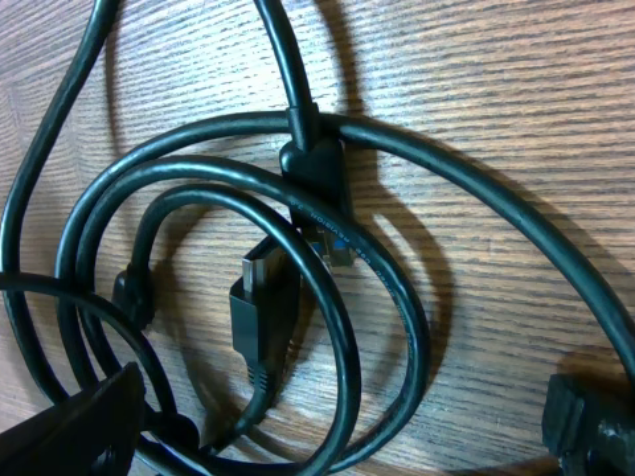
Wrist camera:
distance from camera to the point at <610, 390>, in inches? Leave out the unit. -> 3.4
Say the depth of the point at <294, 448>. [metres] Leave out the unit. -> 0.143
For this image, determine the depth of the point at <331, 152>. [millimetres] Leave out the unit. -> 101
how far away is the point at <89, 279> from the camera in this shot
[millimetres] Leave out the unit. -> 152
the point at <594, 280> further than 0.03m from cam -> yep
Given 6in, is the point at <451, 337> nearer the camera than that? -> yep
